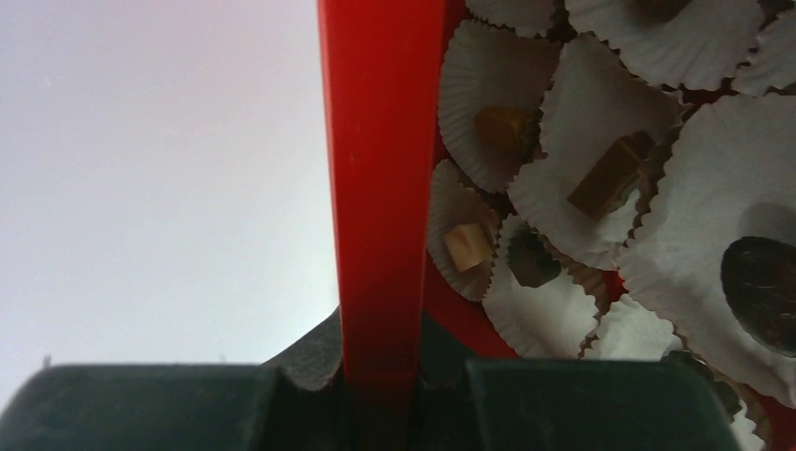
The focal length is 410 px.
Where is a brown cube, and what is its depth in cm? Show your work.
Position in the image: (612, 176)
Opposite edges: (583, 213), (648, 136)
Span in the image = √((648 − 583)² + (213 − 136)²) = 101 px
True span ≈ 4.2 cm
Distance from the camera = focal length × true span ÷ span in the image = 410 × 4.2 ÷ 101 = 17.0 cm
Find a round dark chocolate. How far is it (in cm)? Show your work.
Position in the image: (758, 262)
Opposite edges: (758, 237), (758, 341)
Span in the image = 341 − 237 = 104 px
True span ≈ 3.5 cm
Distance from the camera = focal length × true span ÷ span in the image = 410 × 3.5 ÷ 104 = 13.8 cm
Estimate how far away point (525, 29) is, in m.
0.20
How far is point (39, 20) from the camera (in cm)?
25.3
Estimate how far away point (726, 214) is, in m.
0.15
